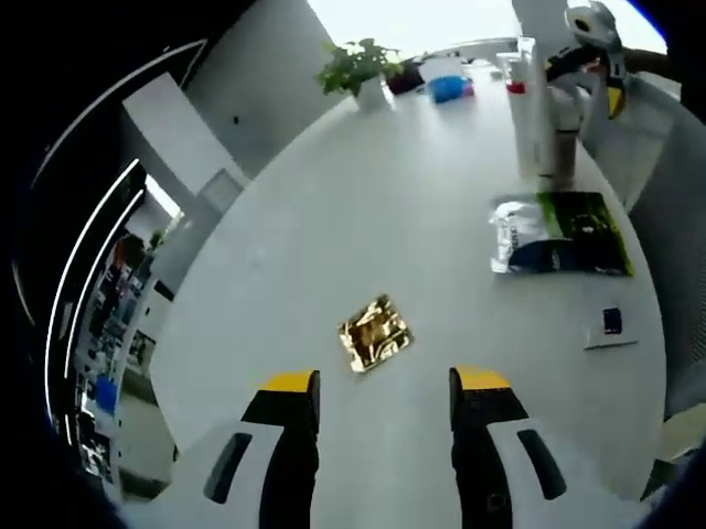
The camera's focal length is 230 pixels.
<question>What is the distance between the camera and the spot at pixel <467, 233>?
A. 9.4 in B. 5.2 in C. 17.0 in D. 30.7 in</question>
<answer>A.</answer>
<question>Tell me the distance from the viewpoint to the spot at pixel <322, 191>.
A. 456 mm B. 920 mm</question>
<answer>A.</answer>
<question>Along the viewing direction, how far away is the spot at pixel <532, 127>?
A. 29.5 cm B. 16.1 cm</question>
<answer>B.</answer>
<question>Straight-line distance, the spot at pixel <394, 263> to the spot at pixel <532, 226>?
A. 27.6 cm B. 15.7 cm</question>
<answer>B.</answer>
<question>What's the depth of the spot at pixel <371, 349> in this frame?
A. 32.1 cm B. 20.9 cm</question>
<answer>B.</answer>
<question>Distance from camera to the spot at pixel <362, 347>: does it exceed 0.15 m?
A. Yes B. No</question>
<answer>A.</answer>
